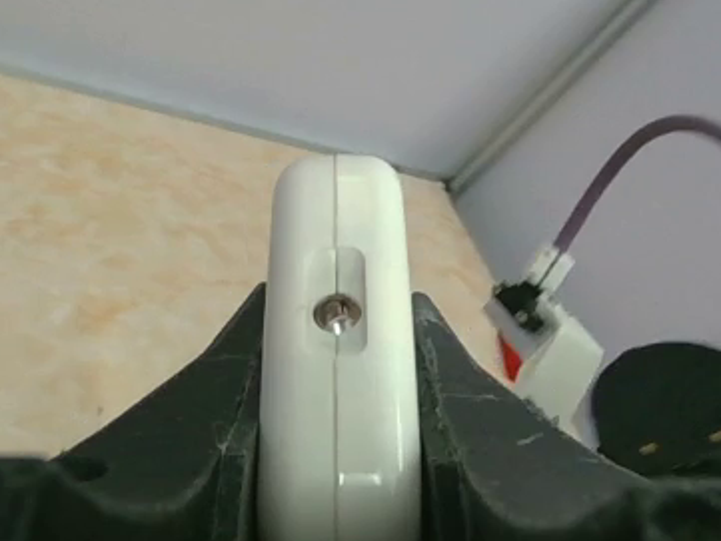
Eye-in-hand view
The point at (196, 264) and the remote at (340, 360) sit about 0.664 meters from each other.
Between the point at (244, 48) and the remote at (340, 360), the lens is nearest to the remote at (340, 360).
From the lens, the point at (30, 118) is about 0.725 meters away.
As far as I can tell, the point at (646, 360) is 0.317 meters from the camera.
The point at (30, 118) and the point at (378, 212) are 0.694 meters apart.
The point at (196, 264) is at a depth of 0.743 meters.
The depth of the point at (378, 212) is 0.105 meters.
From the lens, the point at (122, 244) is about 0.701 meters away.
